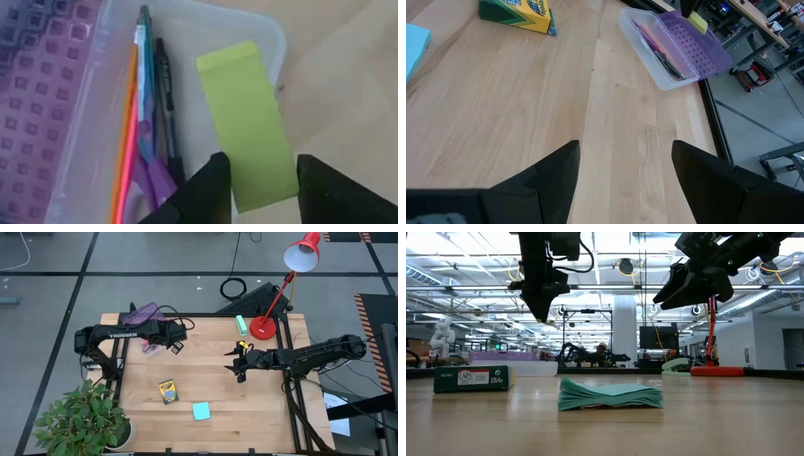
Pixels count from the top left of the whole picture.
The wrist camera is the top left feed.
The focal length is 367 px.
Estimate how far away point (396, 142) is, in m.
0.23
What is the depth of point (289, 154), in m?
0.11
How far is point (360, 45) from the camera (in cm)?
23.5
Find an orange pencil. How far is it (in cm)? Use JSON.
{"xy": [121, 152], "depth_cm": 27.0}
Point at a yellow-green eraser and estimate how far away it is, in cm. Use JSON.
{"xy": [246, 126], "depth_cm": 10.7}
